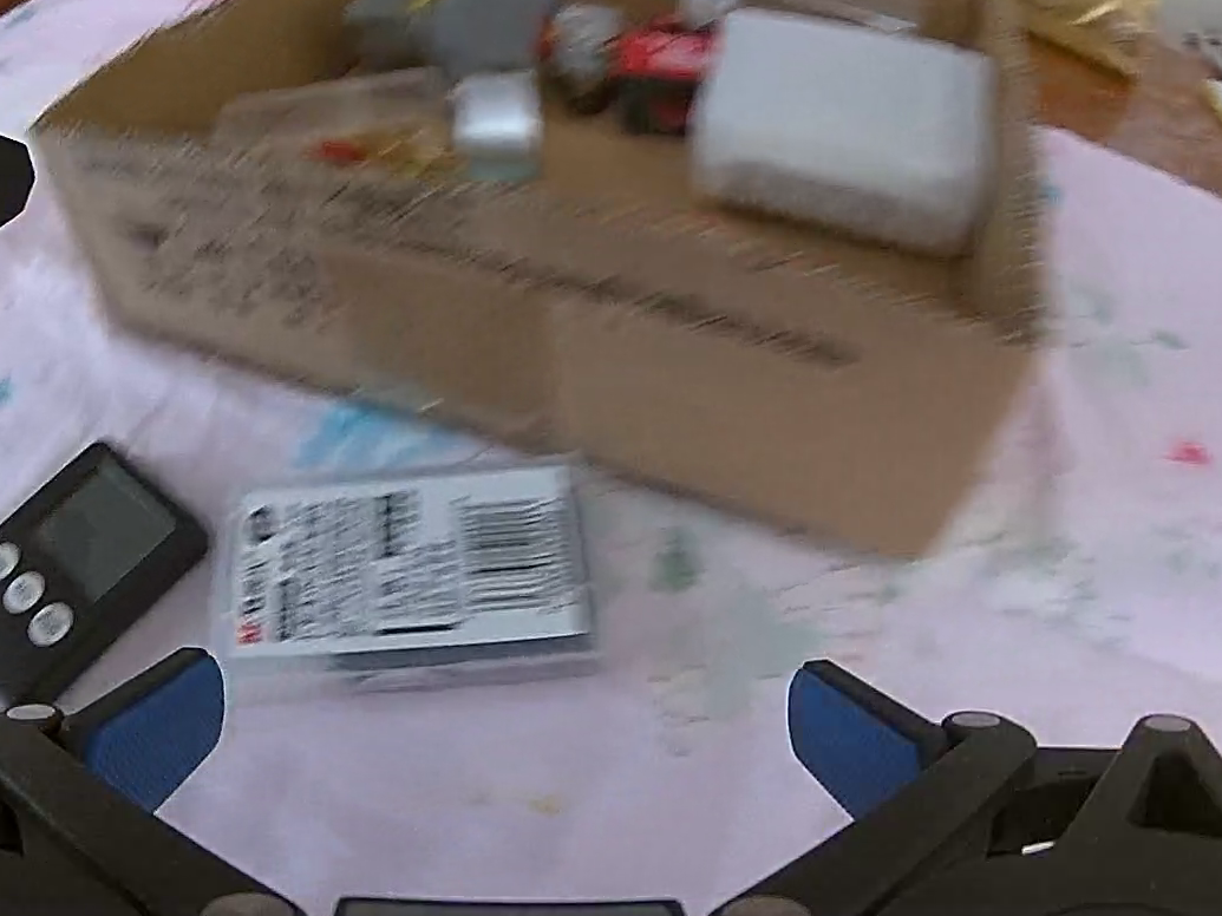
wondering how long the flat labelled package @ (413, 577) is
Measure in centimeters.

about 8.4 cm

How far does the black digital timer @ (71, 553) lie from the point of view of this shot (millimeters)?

about 199 mm

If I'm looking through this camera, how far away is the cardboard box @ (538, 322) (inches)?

about 7.2 in

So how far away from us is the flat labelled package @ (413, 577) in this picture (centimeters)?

about 19.1 cm

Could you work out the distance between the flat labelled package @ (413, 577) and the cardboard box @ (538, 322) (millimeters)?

about 61 mm

